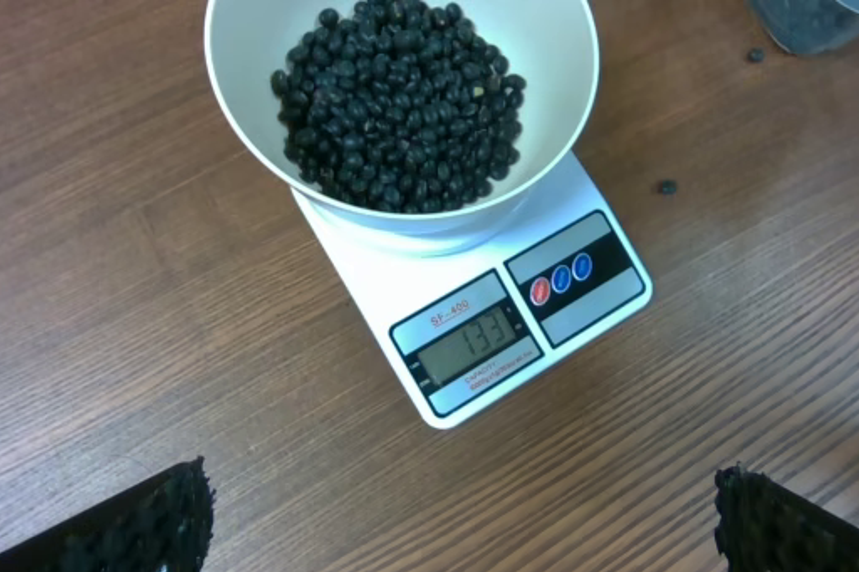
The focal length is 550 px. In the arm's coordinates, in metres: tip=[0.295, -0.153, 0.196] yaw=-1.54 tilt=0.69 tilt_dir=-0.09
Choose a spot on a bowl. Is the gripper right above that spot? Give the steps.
Bowl: pixel (544, 32)
Going straight down, the gripper lands at: (435, 451)
Error right in the picture: about 0.047 m
Error up in the picture: about 0.207 m
Picture right, in the arm's axes = (cos(yaw), sin(yaw)) = (cos(-1.54), sin(-1.54)) = (0.031, -1.000)
Picture up, in the arm's axes = (-sin(yaw), cos(yaw)) = (1.000, 0.031)
Move = error right * picture right + error up * picture up = 0.047 * (0.031, -1.000) + 0.207 * (1.000, 0.031) = (0.208, -0.041) m
Target = tip + move = (0.295, -0.153) + (0.208, -0.041) = (0.503, -0.194) m
Length of the move = sqrt(0.208^2 + (-0.041)^2) = 0.212 m
Lined up (within 0.02 m)? 0.212 >= 0.02, so no
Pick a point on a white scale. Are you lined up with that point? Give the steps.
White scale: pixel (480, 312)
Going straight down, the gripper lands at: (435, 451)
Error right in the picture: about 0.022 m
Error up in the picture: about 0.073 m
Picture right, in the arm's axes = (cos(yaw), sin(yaw)) = (cos(-1.54), sin(-1.54)) = (0.031, -1.000)
Picture up, in the arm's axes = (-sin(yaw), cos(yaw)) = (1.000, 0.031)
Move = error right * picture right + error up * picture up = 0.022 * (0.031, -1.000) + 0.073 * (1.000, 0.031) = (0.074, -0.020) m
Target = tip + move = (0.295, -0.153) + (0.074, -0.020) = (0.369, -0.173) m
Length of the move = sqrt(0.074^2 + (-0.020)^2) = 0.077 m
Lined up (within 0.02 m)? 0.077 >= 0.02, so no
